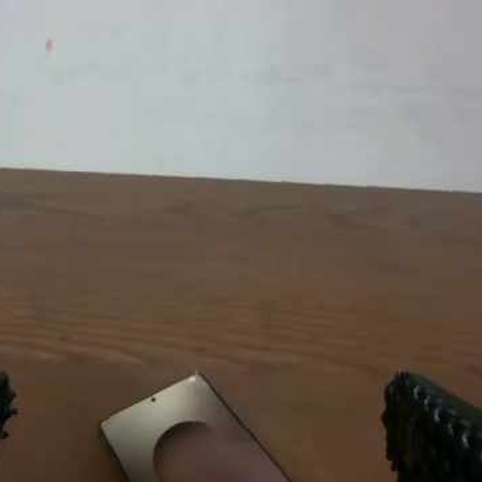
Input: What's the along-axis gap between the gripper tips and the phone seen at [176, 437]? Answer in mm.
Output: 115
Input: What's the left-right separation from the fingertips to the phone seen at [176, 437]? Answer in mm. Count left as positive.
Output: +13
